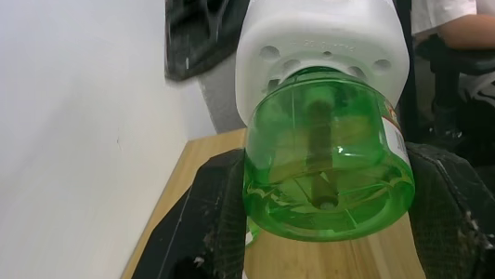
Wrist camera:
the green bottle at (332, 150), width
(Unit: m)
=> About 0.038 m.
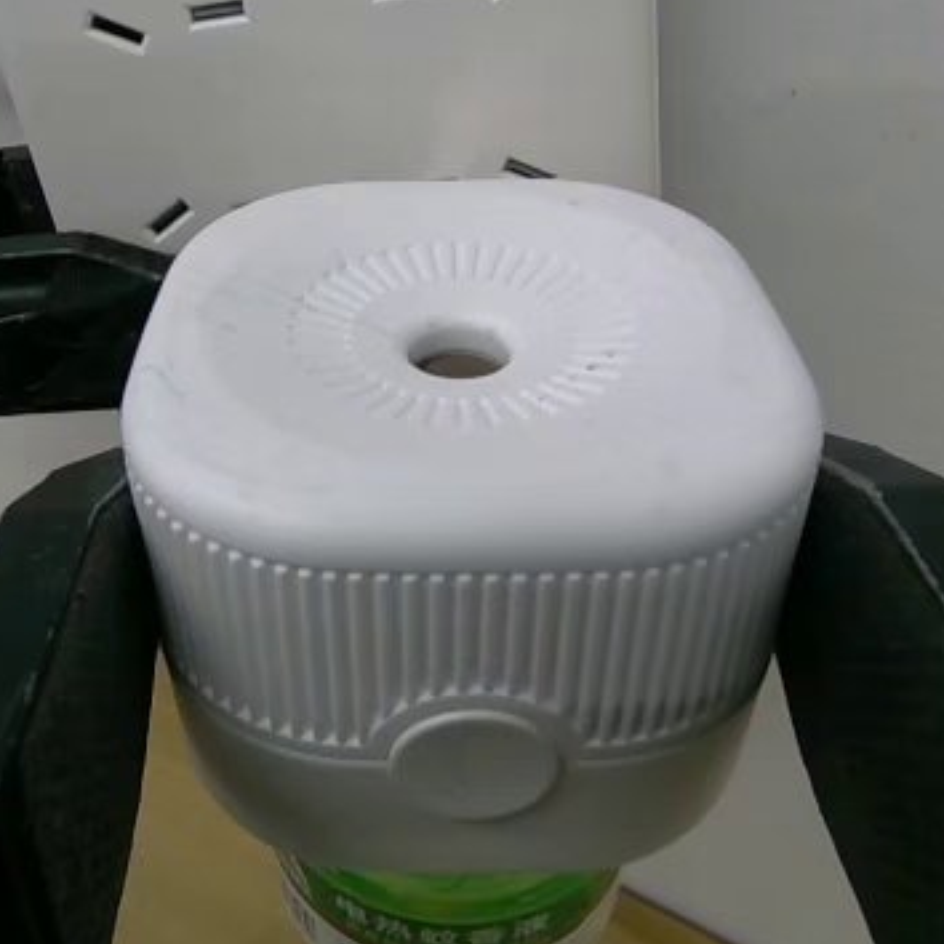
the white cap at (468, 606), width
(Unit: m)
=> About 0.049 m.
